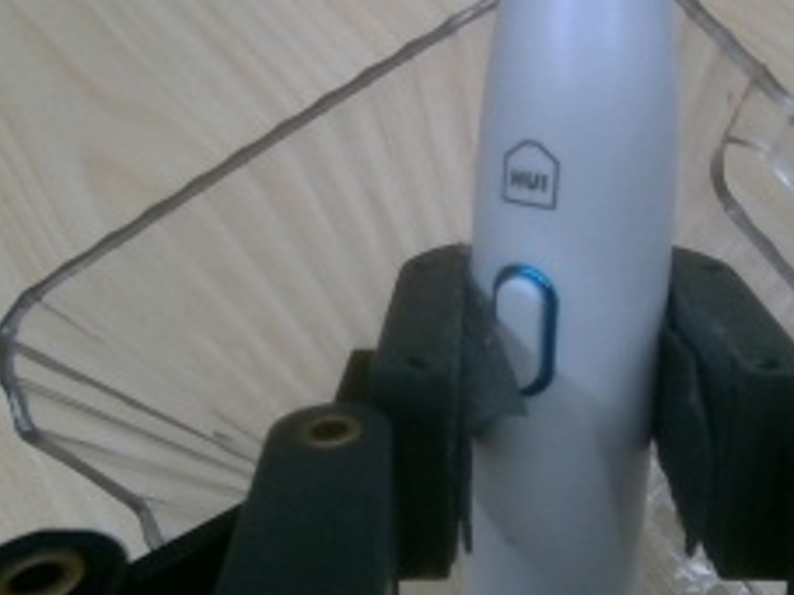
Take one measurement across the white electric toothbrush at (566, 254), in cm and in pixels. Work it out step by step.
True span ≈ 2.3 cm
Edge pixels: (473, 253), (669, 257)
Apparent span = √((669 − 473)² + (257 − 253)²) = 196 px
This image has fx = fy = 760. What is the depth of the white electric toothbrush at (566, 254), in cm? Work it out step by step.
Distance = focal length × true span ÷ apparent span = 760 × 2.3 ÷ 196 = 8.9 cm
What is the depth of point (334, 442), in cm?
6.8
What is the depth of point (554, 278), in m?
0.086
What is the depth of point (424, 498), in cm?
7.3
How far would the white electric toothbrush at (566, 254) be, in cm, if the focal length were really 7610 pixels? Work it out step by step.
Distance = focal length × true span ÷ apparent span = 7610 × 2.3 ÷ 196 = 89.3 cm
